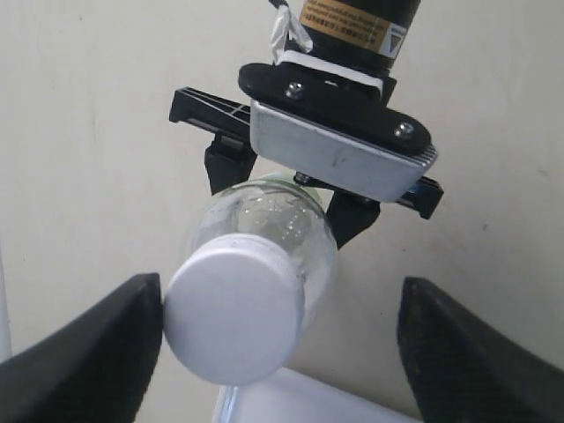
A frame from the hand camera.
Q: Pixel (322, 19) — depth, in centimeters?
A: 21.1
Q: how far away is pixel (441, 303) from the camera in this shot
(Unit: centimeters)
A: 10.0
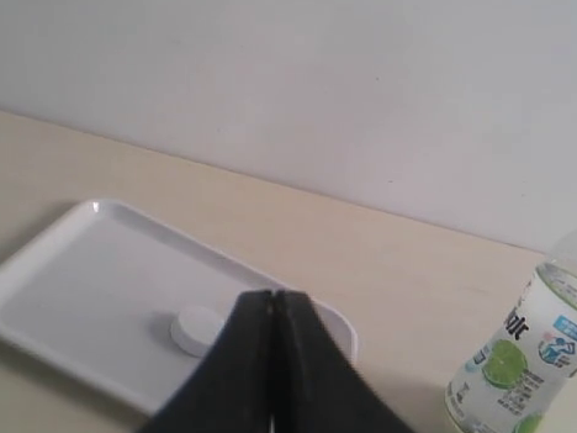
Q: The white tray at (42, 281) — depth, in centimeters?
A: 42.6
Q: how far away is pixel (148, 125) from the camera in this shot
(Unit: centimeters)
A: 66.4
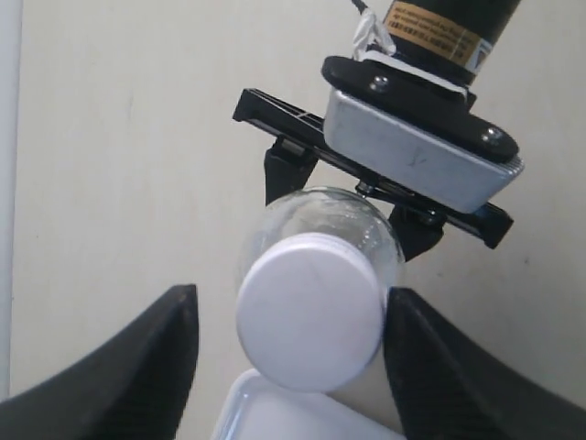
Q: The bottle cap at (309, 321) — depth, in centimeters?
A: 11.6
Q: how far away is pixel (103, 353) from the camera in this shot
(Unit: centimeters)
A: 8.2
